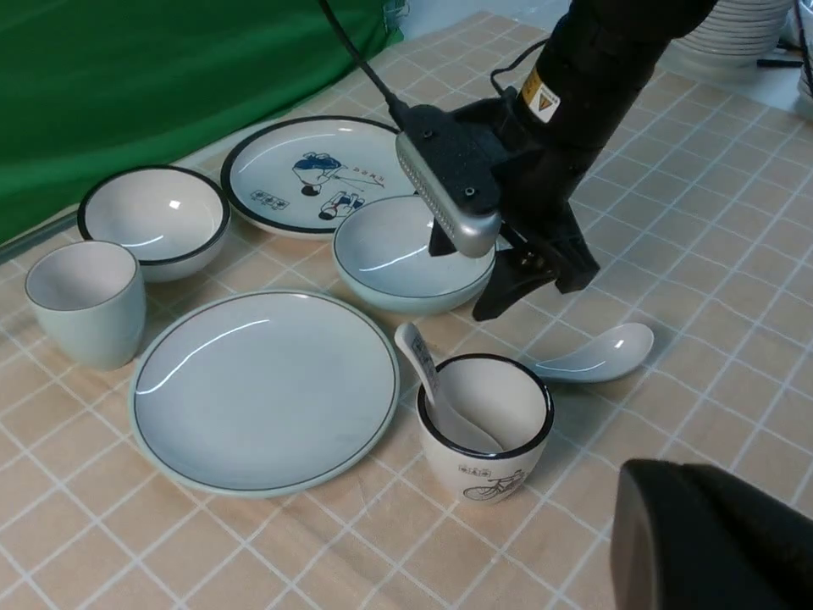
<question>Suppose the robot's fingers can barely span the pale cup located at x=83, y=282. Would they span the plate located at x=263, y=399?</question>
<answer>no</answer>
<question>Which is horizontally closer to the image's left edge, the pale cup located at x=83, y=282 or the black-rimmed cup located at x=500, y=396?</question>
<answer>the pale cup</answer>
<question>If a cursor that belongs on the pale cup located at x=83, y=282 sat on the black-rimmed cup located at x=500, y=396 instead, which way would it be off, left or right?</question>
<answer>right</answer>
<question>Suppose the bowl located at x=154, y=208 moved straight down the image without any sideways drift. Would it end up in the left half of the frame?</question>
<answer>yes</answer>
